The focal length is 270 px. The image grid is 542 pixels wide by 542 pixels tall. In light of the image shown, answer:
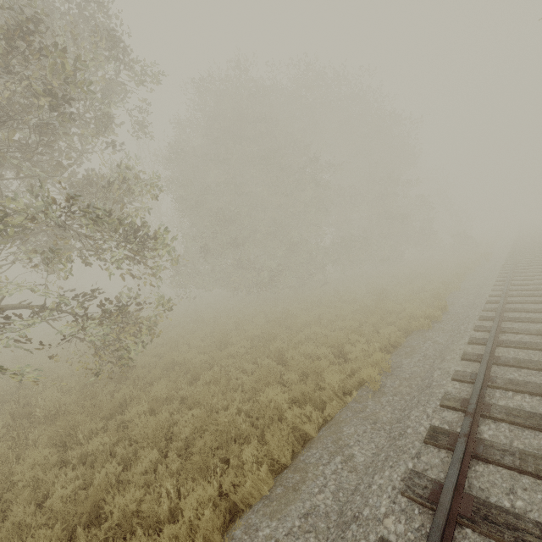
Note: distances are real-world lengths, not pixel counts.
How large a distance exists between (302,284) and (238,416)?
1576 centimetres

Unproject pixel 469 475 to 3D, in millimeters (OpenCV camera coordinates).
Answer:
(2426, 2498, 3311)

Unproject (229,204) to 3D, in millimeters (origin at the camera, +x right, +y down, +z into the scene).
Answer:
(-2709, -4297, 17516)

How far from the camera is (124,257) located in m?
7.48

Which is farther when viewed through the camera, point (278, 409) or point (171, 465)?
point (278, 409)

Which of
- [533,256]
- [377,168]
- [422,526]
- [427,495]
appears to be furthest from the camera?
[377,168]

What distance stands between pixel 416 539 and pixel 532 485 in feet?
5.13

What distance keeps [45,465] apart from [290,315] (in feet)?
32.3

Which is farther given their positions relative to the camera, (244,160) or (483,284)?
(244,160)

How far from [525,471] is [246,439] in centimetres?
418

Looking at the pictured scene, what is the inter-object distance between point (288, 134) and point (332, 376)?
56.4ft

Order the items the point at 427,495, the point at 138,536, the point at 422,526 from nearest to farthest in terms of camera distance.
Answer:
1. the point at 422,526
2. the point at 427,495
3. the point at 138,536

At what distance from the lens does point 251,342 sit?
1070cm

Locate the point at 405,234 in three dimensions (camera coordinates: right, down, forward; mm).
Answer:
(13064, -3585, 26375)

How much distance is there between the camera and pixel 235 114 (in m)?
19.0

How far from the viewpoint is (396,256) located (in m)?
26.6

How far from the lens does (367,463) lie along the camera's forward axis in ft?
12.9

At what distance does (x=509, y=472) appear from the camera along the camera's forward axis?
3.27 meters

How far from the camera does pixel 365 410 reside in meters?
5.13

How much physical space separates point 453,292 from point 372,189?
547 inches

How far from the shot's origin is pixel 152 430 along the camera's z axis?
219 inches

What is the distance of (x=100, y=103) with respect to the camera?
688 centimetres

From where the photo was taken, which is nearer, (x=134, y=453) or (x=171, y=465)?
(x=171, y=465)
